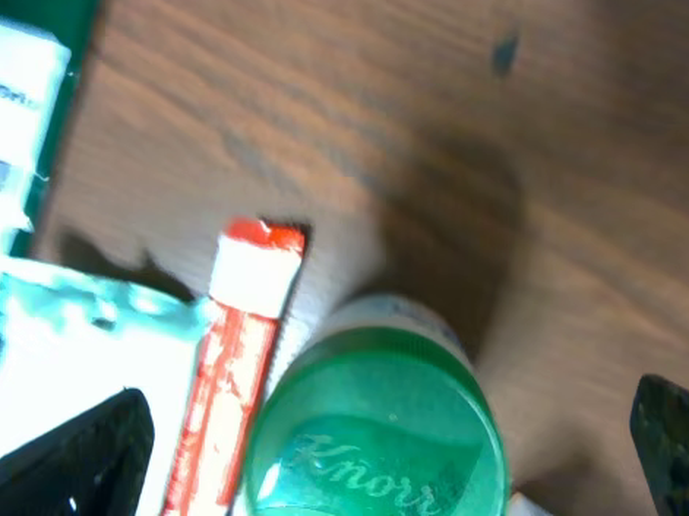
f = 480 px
Prompt: Would the package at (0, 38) sit on the left once the photo is rotated through 180 degrees? Answer in JSON.
Response: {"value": "no"}

Prompt: Reading the photo as a north-up map, which of the green lid or the package would you reach first when walking in from its southern edge? Answer in JSON.
Response: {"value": "the green lid"}

Prompt: If this photo were mirrored horizontally, would the package appear to the left or right of the green lid? Answer in JSON.
Response: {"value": "right"}

Prompt: If a function returns true when its first argument is nearer the camera, does `check(the package, the green lid)` return true? Answer in JSON.
Response: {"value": "no"}

